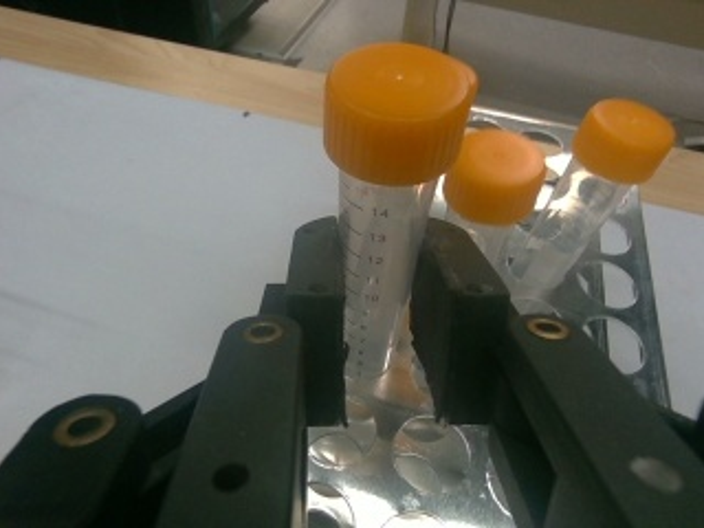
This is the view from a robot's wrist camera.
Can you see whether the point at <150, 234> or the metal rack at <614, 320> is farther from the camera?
the point at <150, 234>

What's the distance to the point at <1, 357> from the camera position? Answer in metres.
0.202m

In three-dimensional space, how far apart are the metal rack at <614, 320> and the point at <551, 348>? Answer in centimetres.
9.2cm

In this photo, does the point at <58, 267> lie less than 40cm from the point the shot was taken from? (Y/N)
Y

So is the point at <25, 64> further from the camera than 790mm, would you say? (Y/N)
N

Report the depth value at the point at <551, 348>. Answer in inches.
2.7in

